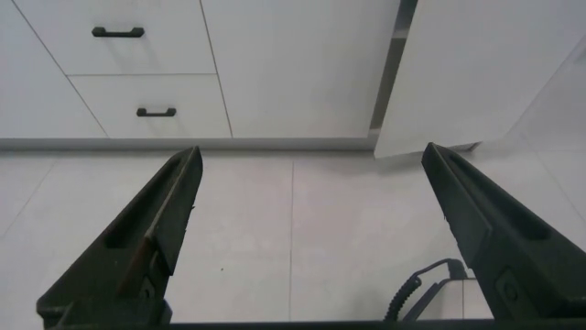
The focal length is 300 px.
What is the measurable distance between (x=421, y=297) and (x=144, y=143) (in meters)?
0.865

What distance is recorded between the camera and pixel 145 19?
578 millimetres

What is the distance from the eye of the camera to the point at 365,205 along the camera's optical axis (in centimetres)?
81.2

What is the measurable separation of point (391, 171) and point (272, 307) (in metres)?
0.506

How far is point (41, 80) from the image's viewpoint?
2.278ft

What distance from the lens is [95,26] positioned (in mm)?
590

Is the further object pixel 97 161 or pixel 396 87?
pixel 97 161

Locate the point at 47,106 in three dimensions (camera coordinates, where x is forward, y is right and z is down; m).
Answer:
(0.756, -0.631, -0.166)

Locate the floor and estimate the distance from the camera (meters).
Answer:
[293, 239], 0.751 meters

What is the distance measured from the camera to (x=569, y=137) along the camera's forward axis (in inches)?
38.69

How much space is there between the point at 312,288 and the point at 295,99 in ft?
1.457

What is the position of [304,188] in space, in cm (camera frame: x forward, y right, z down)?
(84.9, 3.3, 4.9)

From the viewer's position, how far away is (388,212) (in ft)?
2.624

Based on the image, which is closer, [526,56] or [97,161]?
[526,56]

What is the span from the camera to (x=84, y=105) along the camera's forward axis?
75.4 centimetres

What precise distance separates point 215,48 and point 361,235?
0.554 m

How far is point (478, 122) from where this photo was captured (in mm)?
781
